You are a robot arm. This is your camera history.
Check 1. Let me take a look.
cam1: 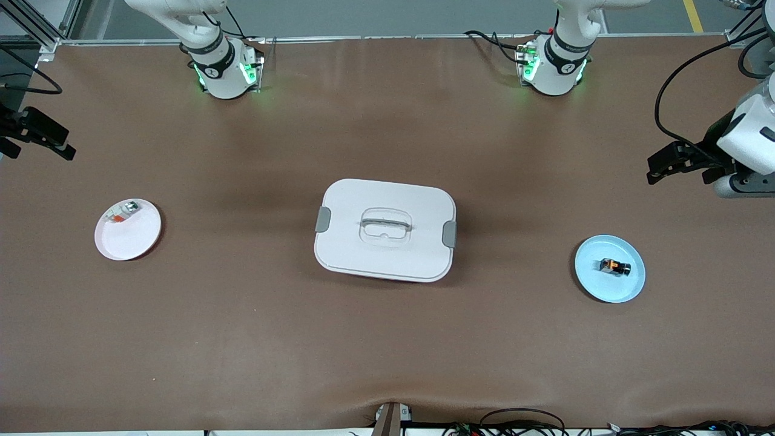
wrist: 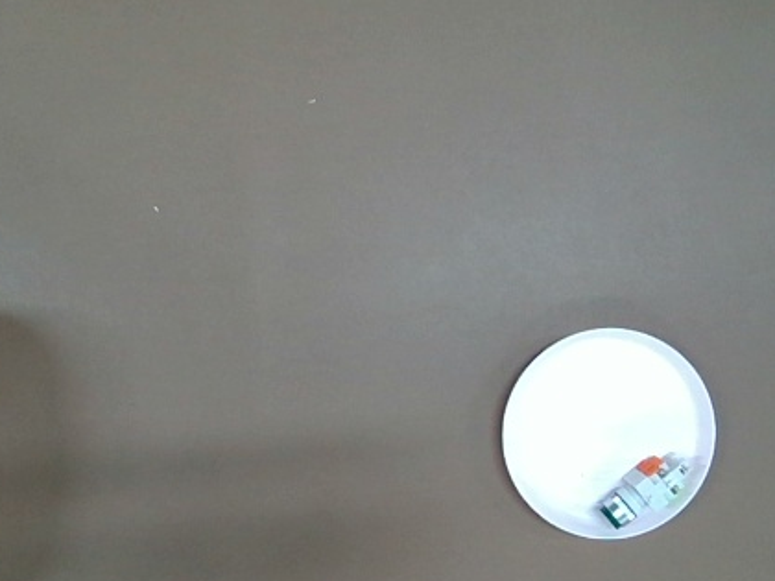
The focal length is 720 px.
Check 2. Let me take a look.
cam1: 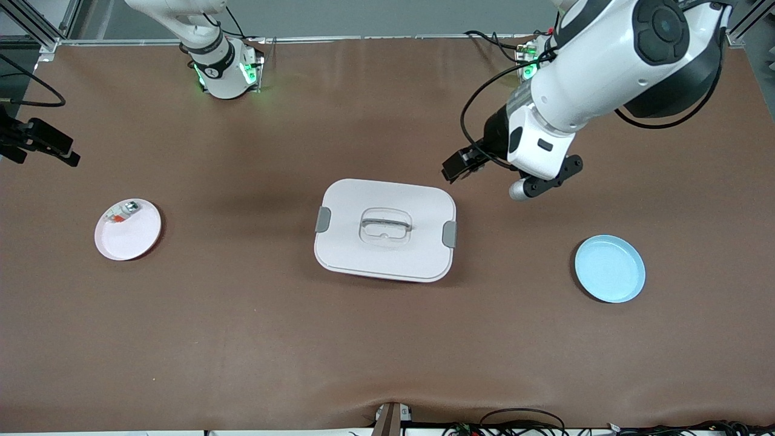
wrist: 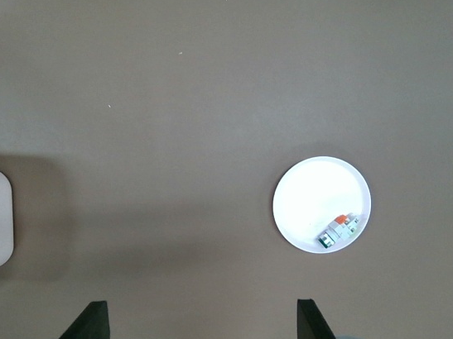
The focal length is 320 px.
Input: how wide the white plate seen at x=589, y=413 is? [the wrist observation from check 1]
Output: 18.7 cm
